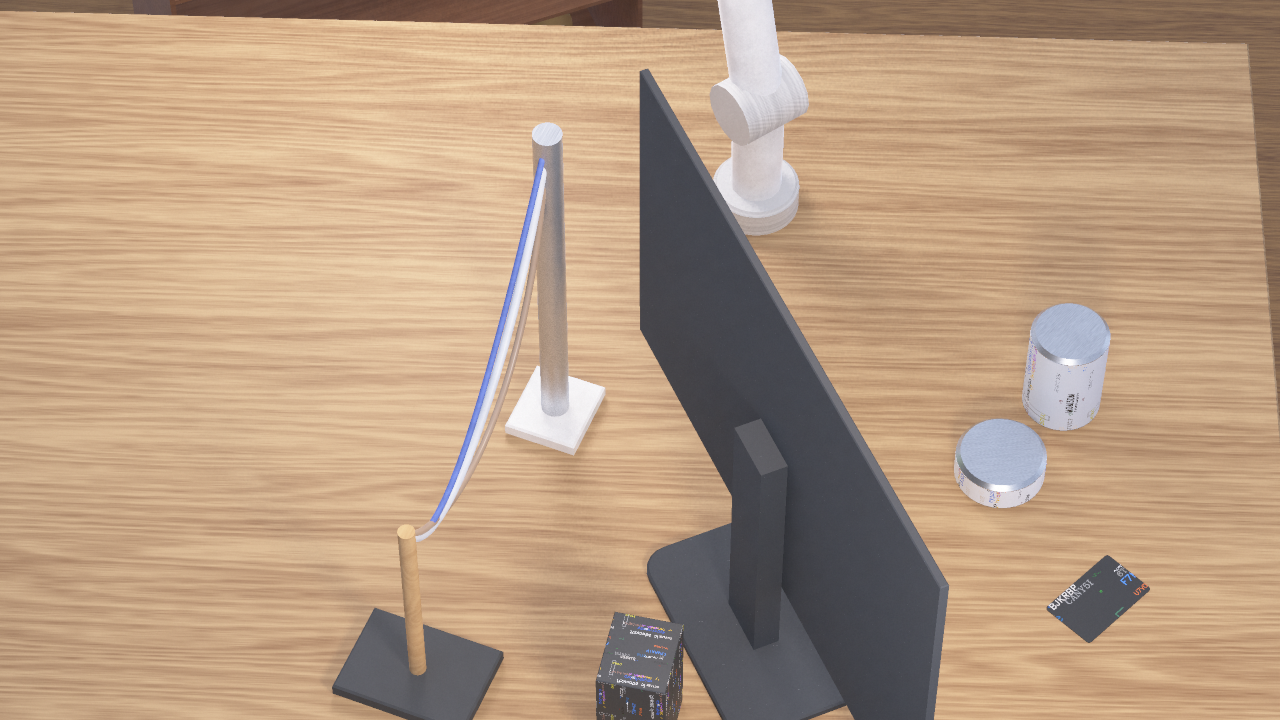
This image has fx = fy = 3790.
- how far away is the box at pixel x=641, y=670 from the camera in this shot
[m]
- Approximately 3.28 metres.
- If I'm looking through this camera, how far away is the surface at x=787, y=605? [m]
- Approximately 3.46 metres.
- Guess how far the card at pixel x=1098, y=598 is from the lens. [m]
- Approximately 3.47 metres.
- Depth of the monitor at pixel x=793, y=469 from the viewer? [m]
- Approximately 3.21 metres.
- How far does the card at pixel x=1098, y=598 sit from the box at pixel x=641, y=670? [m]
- Approximately 0.46 metres.
